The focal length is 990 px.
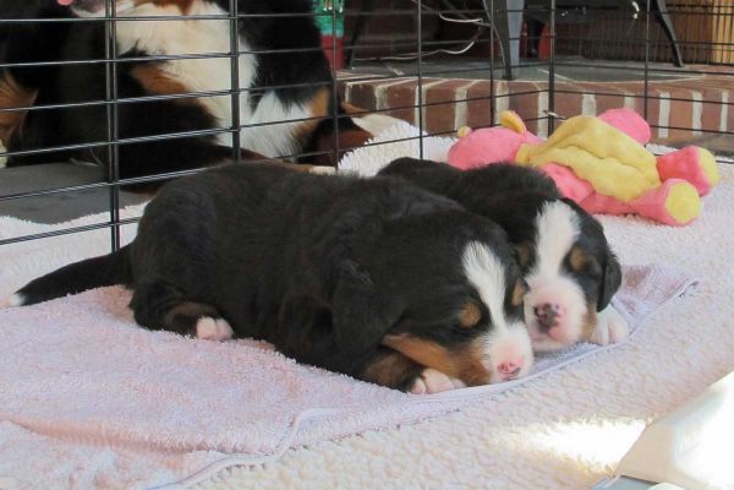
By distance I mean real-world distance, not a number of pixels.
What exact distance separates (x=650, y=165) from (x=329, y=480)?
5.72 ft

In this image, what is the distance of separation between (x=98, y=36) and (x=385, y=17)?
2701 mm

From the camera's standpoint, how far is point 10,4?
3326 millimetres

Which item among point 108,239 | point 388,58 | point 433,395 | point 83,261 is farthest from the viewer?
point 388,58

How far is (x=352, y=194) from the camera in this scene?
1.64 metres

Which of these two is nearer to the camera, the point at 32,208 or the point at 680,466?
the point at 680,466

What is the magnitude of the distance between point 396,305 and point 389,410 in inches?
6.0

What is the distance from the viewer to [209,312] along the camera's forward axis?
1754mm

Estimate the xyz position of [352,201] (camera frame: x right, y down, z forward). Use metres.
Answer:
(-0.02, -0.07, 1.60)

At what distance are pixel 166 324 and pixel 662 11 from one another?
3148mm

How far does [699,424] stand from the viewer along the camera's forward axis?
3.66ft

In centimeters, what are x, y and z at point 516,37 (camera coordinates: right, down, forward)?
(63, -87, 415)

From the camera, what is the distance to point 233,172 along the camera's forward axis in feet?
6.23

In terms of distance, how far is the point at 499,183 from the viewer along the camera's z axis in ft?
5.98

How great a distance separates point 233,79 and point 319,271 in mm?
1077

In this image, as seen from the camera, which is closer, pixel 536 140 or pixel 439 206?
pixel 439 206

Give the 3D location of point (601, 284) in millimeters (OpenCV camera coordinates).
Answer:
(392, 67, 1664)

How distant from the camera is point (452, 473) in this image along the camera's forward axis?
119 centimetres

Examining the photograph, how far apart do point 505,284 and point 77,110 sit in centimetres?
225

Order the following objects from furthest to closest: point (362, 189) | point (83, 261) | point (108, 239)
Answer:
point (108, 239) > point (83, 261) > point (362, 189)

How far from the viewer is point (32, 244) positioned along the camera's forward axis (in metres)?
2.48

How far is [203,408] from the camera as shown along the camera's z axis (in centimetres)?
136

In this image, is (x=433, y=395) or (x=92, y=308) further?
(x=92, y=308)
